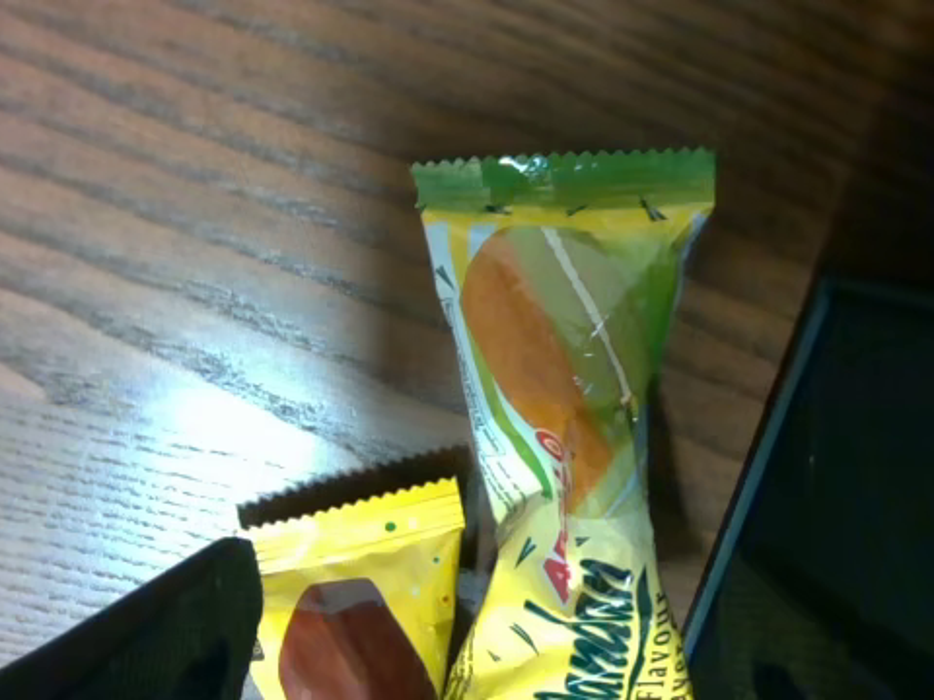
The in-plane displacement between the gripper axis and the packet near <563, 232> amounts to 1 cm right and 4 cm up.
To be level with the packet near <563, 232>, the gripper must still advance 4 cm.
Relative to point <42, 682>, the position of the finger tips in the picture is higher.
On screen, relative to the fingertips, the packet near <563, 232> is higher.
